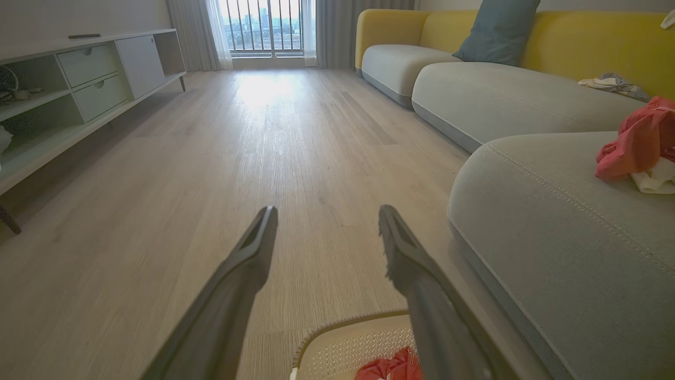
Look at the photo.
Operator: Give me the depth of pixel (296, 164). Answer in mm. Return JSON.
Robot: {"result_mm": 1191}
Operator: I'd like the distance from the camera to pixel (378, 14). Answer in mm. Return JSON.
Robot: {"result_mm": 2558}
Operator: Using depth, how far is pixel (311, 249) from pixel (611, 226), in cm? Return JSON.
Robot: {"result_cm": 63}
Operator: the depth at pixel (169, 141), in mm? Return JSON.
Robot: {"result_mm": 1405}
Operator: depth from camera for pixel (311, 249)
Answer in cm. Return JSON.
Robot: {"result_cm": 76}
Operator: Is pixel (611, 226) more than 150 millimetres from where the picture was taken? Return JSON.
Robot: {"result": true}
